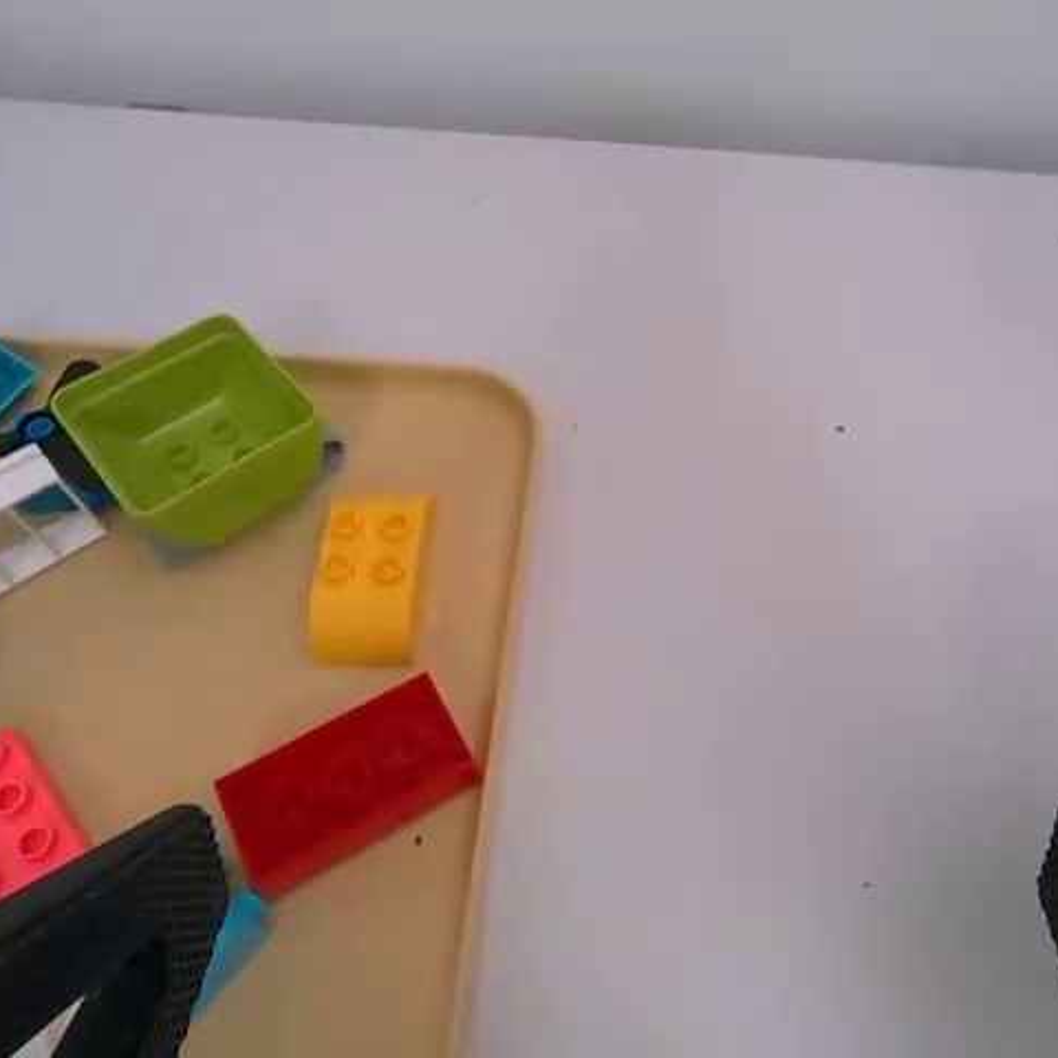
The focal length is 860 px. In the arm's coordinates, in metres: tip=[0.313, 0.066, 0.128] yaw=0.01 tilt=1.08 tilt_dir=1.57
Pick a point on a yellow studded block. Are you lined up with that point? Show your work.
Yellow studded block: at (369, 583)
Spot straight below the gripper: (623, 1028)
Error right in the image ≈ -0.082 m
Error up in the image ≈ 0.121 m
Image right, in the arm's axes = (cos(yaw), sin(yaw)) = (cos(0.01), sin(0.01)) = (1.000, 0.010)
Image up, in the arm's axes = (-sin(yaw), cos(yaw)) = (-0.010, 1.000)
Move = error right × image right + error up × image up = -0.082 × (1.000, 0.010) + 0.121 × (-0.010, 1.000) = (-0.083, 0.120) m
Goal = tip + move = (0.313, 0.066) + (-0.083, 0.120) = (0.230, 0.186) m
Distance to move = √((-0.083)² + 0.120²) = 0.146 m
Lined up (within 0.02 m)? 0.146 ≥ 0.02, so no
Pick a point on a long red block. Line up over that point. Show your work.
Long red block: at (351, 785)
Spot straight below the gripper: (623, 1028)
Error right in the image ≈ -0.075 m
Error up in the image ≈ 0.056 m
Image right, in the arm's axes = (cos(yaw), sin(yaw)) = (cos(0.01), sin(0.01)) = (1.000, 0.010)
Image up, in the arm's axes = (-sin(yaw), cos(yaw)) = (-0.010, 1.000)
Move = error right × image right + error up × image up = -0.075 × (1.000, 0.010) + 0.056 × (-0.010, 1.000) = (-0.076, 0.055) m
Goal = tip + move = (0.313, 0.066) + (-0.076, 0.055) = (0.237, 0.121) m
Distance to move = √((-0.076)² + 0.055²) = 0.094 m
Lined up to begin with (within 0.02 m)? 0.094 ≥ 0.02, so no
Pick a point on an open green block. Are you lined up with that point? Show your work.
Open green block: at (192, 428)
Spot straight below the gripper: (623, 1028)
Error right in the image ≈ -0.152 m
Error up in the image ≈ 0.180 m
Image right, in the arm's axes = (cos(yaw), sin(yaw)) = (cos(0.01), sin(0.01)) = (1.000, 0.010)
Image up, in the arm's axes = (-sin(yaw), cos(yaw)) = (-0.010, 1.000)
Move = error right × image right + error up × image up = -0.152 × (1.000, 0.010) + 0.180 × (-0.010, 1.000) = (-0.154, 0.178) m
Goal = tip + move = (0.313, 0.066) + (-0.154, 0.178) = (0.159, 0.244) m
Distance to move = √((-0.154)² + 0.178²) = 0.235 m
Lined up (within 0.02 m)? 0.235 ≥ 0.02, so no
